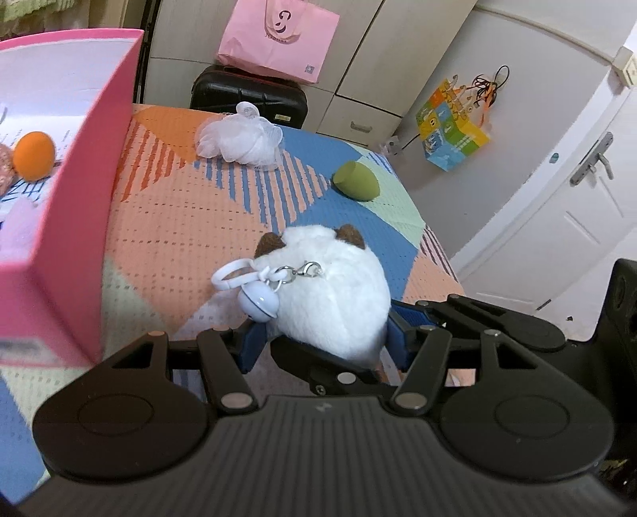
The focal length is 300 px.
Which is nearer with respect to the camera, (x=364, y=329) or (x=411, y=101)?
(x=364, y=329)

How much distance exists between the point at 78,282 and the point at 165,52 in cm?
97.8

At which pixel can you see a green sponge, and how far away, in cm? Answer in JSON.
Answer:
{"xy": [356, 181], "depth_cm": 31.6}

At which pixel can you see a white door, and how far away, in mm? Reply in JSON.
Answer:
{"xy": [557, 222], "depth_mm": 769}

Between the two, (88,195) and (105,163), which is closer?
(88,195)

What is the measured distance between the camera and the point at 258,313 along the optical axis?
0.408ft

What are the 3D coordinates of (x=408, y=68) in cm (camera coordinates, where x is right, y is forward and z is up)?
(33.8, 97.6, 69.3)

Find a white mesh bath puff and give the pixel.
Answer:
(239, 139)

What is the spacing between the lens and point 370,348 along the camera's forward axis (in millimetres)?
124

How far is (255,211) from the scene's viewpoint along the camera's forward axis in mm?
263

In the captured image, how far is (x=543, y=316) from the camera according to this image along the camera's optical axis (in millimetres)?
1278

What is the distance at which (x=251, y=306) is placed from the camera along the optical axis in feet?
0.41

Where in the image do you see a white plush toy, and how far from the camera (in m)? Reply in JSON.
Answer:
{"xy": [330, 290], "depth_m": 0.127}

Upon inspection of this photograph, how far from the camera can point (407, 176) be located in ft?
3.70

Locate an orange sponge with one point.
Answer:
[34,155]

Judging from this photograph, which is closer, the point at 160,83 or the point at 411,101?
the point at 160,83

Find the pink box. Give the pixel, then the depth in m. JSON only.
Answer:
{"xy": [75, 222], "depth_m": 0.101}

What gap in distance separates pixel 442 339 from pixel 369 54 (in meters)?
1.10

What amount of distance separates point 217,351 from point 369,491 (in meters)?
0.06

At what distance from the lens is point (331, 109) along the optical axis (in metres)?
1.07

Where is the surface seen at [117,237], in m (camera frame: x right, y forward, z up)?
(-0.153, 0.186, 0.007)

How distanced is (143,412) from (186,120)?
0.34 m

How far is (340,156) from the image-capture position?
0.39m
